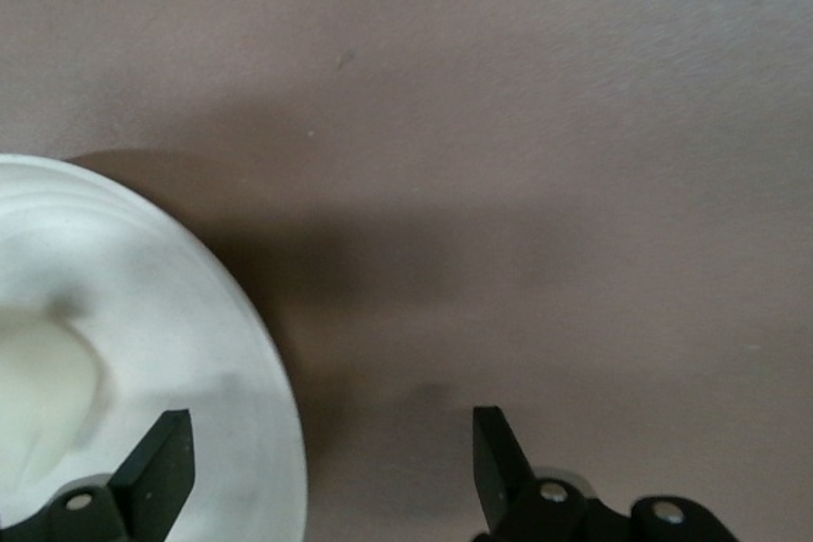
(1) I need to center on the plate at <98, 320>. Shift left or right? Format: JSON
Solution: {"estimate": "left"}
(2) How much does the wrist need to advance for the fingertips to be even with the plate at <98, 320>? Answer in cm. Format: JSON
Solution: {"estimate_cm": 3.2}
